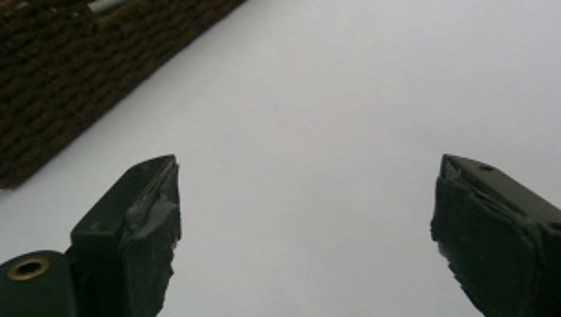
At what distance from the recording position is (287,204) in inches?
10.07

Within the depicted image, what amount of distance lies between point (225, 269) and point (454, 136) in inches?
6.42

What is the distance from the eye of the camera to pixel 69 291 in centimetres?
6.3

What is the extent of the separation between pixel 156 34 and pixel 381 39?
20.3 cm

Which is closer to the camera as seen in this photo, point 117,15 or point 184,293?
point 184,293

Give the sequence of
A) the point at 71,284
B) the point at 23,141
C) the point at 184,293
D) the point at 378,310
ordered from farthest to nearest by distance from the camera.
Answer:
the point at 23,141 > the point at 184,293 > the point at 378,310 > the point at 71,284

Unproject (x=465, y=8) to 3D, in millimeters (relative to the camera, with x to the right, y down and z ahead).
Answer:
(149, -122, 328)

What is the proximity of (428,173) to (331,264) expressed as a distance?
3.14 inches

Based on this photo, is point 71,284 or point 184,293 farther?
point 184,293

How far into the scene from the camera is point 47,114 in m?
0.33

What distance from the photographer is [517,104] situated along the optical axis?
0.26 m

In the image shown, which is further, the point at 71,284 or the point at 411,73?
the point at 411,73

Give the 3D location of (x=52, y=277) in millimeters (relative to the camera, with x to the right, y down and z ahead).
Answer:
(-38, 20, 66)

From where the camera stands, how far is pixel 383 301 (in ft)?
0.67

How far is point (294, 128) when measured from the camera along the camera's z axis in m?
0.29

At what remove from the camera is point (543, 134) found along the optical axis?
23.7cm

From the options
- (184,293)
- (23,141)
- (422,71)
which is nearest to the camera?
(184,293)

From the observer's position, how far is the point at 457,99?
0.27 metres

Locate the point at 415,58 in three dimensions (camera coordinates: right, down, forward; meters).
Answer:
(0.102, -0.076, 0.307)

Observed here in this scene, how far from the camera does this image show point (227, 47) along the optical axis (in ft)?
1.26

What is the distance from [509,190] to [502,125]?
0.626ft

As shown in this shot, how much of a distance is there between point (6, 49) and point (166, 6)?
5.38 inches

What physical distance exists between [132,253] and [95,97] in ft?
1.06
